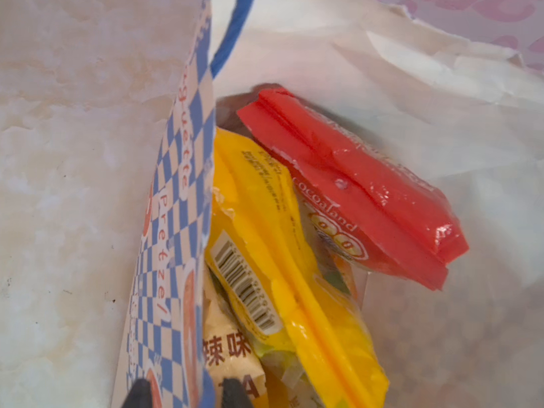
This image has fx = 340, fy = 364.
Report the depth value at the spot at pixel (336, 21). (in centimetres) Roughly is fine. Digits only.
12

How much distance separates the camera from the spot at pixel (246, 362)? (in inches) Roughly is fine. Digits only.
6

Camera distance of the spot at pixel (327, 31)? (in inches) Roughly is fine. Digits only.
5

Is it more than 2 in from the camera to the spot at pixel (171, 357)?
yes

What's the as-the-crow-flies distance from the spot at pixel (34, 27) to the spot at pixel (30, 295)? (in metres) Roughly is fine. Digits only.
0.25

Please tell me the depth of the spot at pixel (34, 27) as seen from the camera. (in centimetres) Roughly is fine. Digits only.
29

